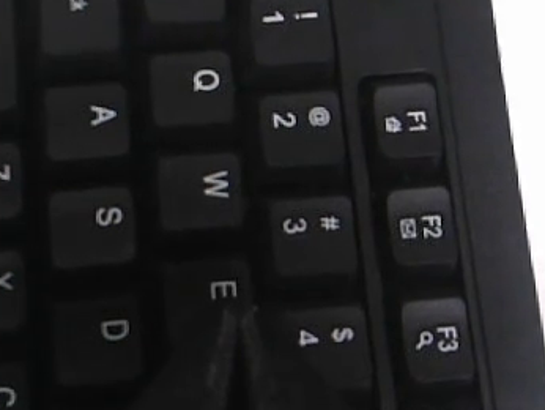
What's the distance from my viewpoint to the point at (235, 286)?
The depth is 5.3in.
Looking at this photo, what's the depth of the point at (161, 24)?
Somewhere near 5.5in.
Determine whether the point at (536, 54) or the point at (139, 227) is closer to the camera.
The point at (139, 227) is nearer the lens.
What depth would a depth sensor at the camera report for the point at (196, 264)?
The point at (196, 264) sits about 5.3in away.
